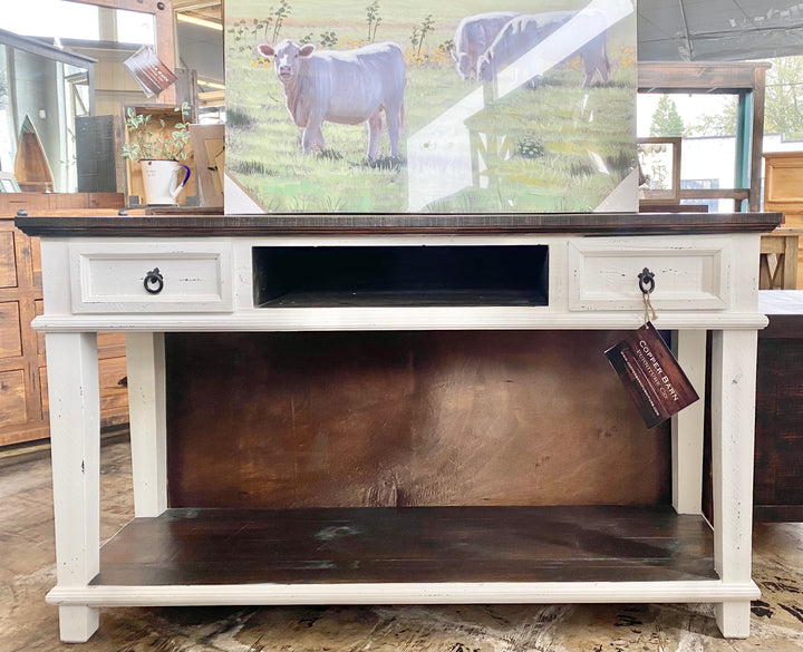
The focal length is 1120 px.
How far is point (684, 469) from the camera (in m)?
2.386
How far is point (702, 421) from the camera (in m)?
2.385
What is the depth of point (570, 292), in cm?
200.5
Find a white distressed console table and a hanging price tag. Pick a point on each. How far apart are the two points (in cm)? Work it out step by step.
White distressed console table: at (395, 297), depth: about 212.8 cm
Hanging price tag: at (651, 375), depth: about 201.1 cm
Difference across the image: about 48.5 cm
Depth difference = 212.8 - 201.1 = 11.7 cm
Distance = sqrt(difference across the image^2 + depth difference^2) = sqrt(48.5^2 + 11.7^2) = 49.9 cm
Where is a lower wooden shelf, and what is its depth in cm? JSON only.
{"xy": [405, 546], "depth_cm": 220.5}
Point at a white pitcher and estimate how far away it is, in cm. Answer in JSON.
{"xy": [163, 181], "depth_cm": 265.7}
